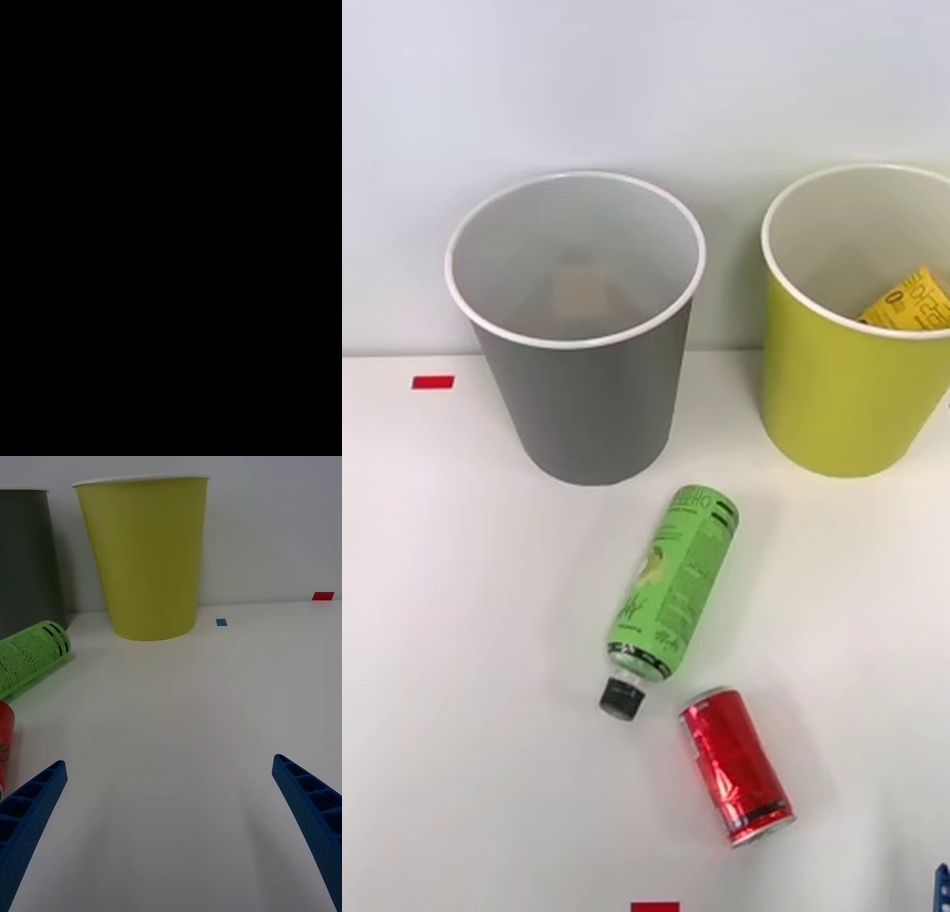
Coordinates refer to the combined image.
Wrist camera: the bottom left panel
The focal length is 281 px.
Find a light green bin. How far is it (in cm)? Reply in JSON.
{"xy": [145, 557], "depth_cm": 40.1}
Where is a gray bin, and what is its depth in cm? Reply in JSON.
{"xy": [25, 557], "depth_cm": 42.2}
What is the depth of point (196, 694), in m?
0.347
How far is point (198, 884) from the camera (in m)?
0.175
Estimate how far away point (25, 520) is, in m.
0.403
